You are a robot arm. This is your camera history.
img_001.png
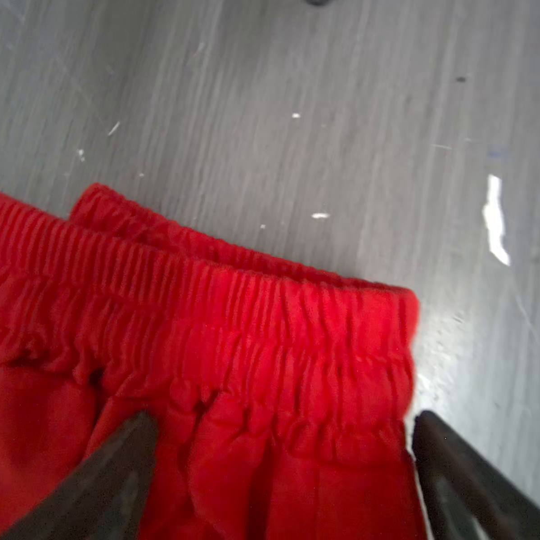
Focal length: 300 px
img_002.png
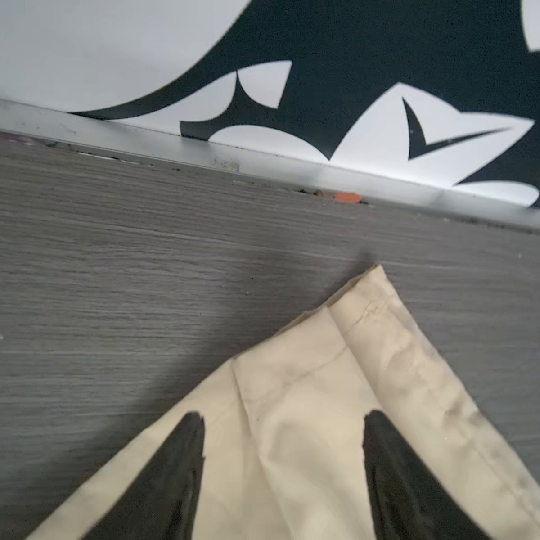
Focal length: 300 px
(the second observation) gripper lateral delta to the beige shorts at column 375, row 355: right: 70 millimetres
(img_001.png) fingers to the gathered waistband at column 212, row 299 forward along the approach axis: 24 millimetres
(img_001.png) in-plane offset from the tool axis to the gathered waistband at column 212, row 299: left: 21 millimetres, up: 31 millimetres
